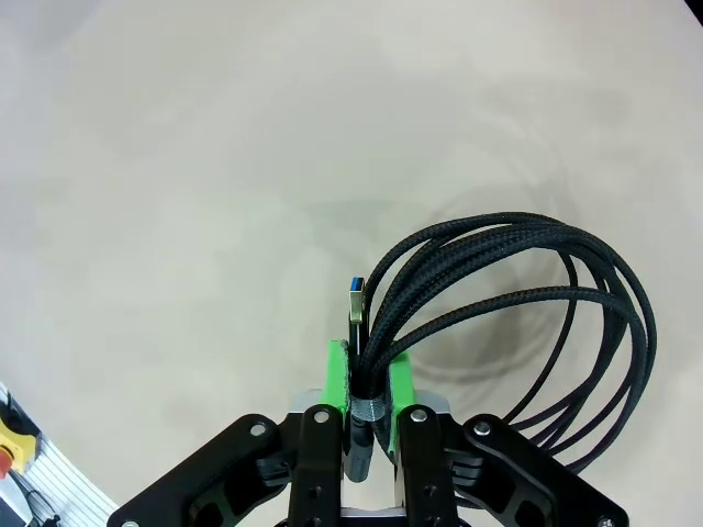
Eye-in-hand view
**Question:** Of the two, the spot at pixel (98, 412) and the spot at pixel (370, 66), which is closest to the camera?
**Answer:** spot at pixel (370, 66)

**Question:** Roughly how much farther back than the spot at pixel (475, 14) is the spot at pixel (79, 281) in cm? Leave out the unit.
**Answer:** 4.5

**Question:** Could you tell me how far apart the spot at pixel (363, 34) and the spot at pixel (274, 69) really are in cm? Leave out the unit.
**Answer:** 4.9

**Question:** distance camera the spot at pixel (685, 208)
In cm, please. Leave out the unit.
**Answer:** 18.1

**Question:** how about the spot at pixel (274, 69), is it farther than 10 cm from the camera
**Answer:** yes

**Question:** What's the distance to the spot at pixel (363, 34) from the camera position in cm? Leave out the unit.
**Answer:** 17.6

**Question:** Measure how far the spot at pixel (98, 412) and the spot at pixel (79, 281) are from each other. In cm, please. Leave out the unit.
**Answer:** 9.9

